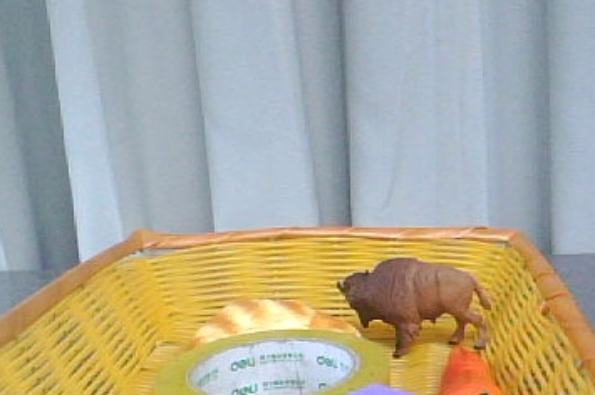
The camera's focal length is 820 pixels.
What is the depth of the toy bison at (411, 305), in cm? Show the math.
Actual size ≈ 8.3 cm
Edges: (355, 311), (487, 297)
Size in the image = √((487 − 355)² + (311 − 297)²) = 133 px
Depth = focal length × actual size / size in the image = 820 × 8.3 / 133 = 51.2 cm
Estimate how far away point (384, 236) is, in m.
0.59
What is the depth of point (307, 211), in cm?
77.3
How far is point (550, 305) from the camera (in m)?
0.44
